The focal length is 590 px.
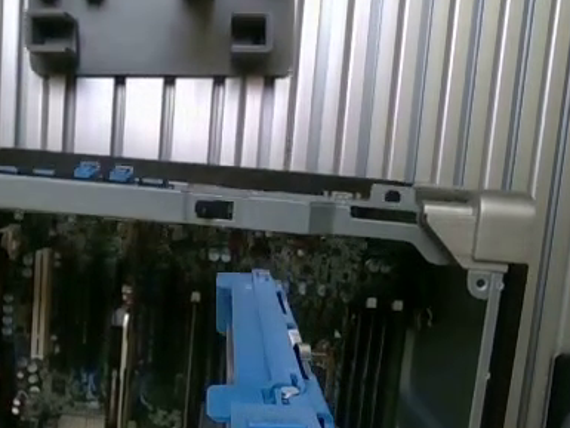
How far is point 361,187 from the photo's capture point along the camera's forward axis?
0.467 metres

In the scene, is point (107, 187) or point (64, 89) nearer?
point (107, 187)

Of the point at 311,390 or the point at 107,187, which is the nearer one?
the point at 311,390

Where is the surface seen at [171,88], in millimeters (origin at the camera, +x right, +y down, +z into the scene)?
(-91, -100, 464)

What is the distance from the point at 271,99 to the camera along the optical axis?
47.5cm

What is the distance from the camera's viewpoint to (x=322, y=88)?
480 millimetres

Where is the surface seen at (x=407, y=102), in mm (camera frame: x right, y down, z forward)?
(97, -88, 489)

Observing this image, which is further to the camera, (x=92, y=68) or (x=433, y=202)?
(x=92, y=68)

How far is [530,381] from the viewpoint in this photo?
52.1cm

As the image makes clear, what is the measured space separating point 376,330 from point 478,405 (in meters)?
0.135

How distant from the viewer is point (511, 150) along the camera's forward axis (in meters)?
0.502

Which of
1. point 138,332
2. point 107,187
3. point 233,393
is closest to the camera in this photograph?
point 233,393

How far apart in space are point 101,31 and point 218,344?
26.2 cm

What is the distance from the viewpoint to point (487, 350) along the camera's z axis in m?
0.344

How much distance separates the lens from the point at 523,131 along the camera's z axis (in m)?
0.502

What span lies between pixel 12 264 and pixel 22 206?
163mm

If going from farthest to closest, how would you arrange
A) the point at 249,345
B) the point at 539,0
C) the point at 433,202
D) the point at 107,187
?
the point at 539,0 → the point at 433,202 → the point at 107,187 → the point at 249,345

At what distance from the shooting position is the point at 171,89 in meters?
0.464

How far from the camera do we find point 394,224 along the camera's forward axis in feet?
1.097

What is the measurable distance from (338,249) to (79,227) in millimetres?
203

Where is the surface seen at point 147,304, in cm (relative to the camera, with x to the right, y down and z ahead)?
(-10.8, 7.1, 45.0)

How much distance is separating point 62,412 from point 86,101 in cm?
25.1

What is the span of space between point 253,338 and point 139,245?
0.962ft
